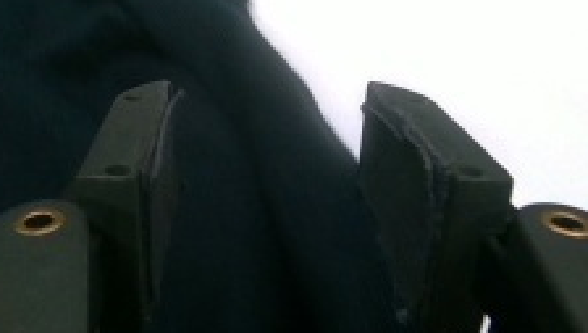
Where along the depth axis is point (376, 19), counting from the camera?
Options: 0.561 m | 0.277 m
0.277 m

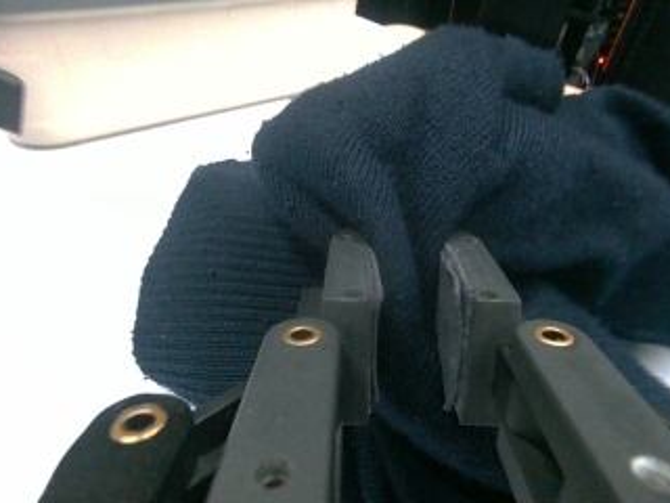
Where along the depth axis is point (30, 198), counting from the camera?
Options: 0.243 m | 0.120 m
0.243 m

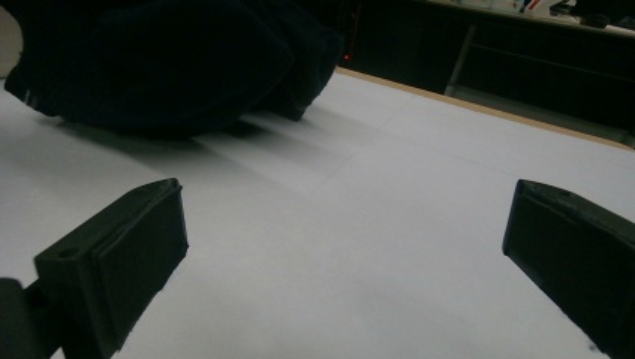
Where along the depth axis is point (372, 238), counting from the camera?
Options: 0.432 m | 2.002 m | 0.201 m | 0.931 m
0.201 m

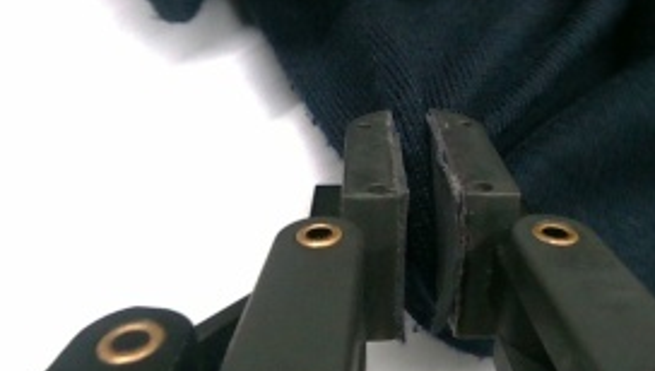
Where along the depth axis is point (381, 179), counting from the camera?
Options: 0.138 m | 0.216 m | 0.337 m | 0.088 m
0.088 m

